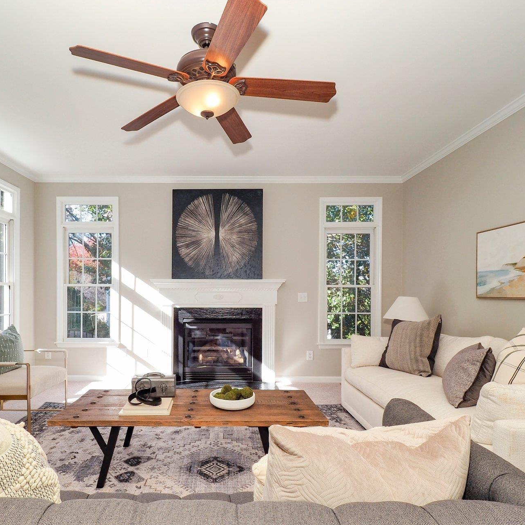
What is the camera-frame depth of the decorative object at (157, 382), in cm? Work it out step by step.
Edges: (131, 383), (175, 386)
Real size parallel to the image plane ≈ 31.8 cm
Apparent size = sqrt((175 - 131)^2 + (386 - 383)^2) = 44 px
Focal length ≈ 340 px
Depth = focal length * real size / apparent size = 340 * 31.8 / 44 = 245.7 cm
